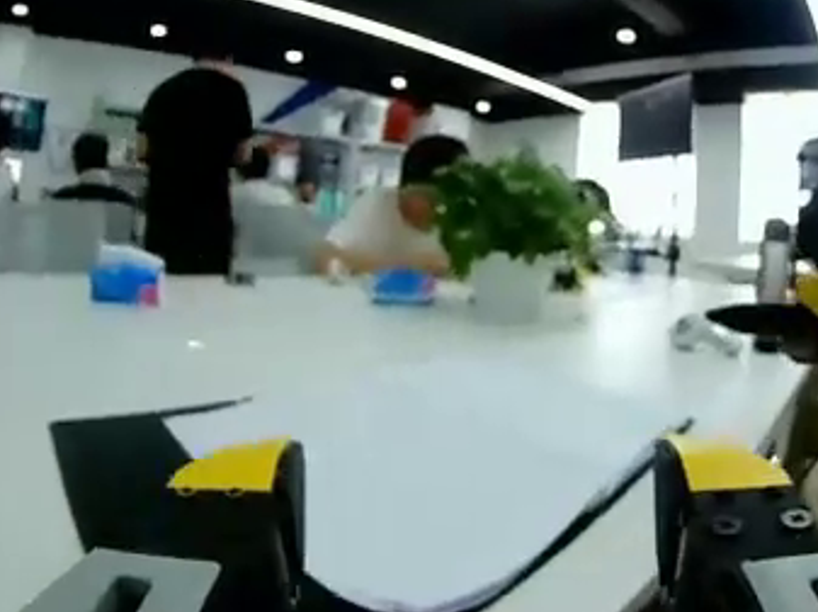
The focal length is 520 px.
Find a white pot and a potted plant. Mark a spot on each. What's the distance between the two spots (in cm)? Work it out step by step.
White pot: pixel (508, 287), depth ≈ 94.9 cm
Potted plant: pixel (508, 214), depth ≈ 88.3 cm
Difference across the image ≈ 13.3 cm
Depth difference = 94.9 − 88.3 = 6.6 cm
Straight-line distance = √(difference across the image² + depth difference²) = √(13.3² + 6.6²) = 14.8 cm
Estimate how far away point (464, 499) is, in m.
0.298
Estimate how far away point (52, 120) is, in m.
3.536
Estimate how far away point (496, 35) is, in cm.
513.2
